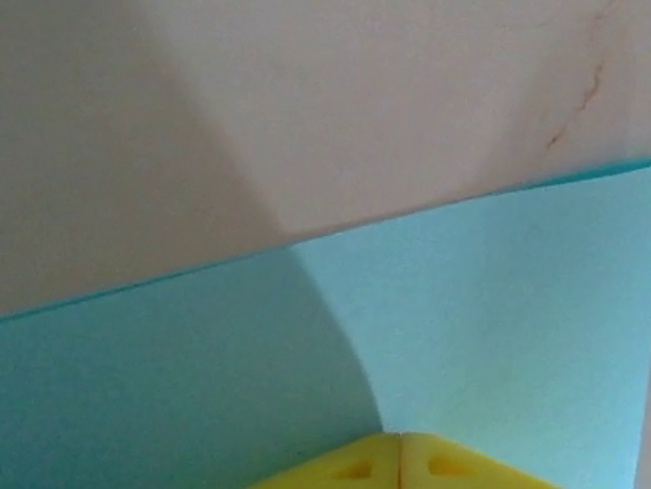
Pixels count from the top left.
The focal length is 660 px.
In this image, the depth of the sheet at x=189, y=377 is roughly 7.6 cm.
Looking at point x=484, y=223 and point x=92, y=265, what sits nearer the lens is point x=92, y=265.
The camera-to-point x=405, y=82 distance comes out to 7.5 cm.
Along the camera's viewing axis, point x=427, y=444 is 8.6 cm out.
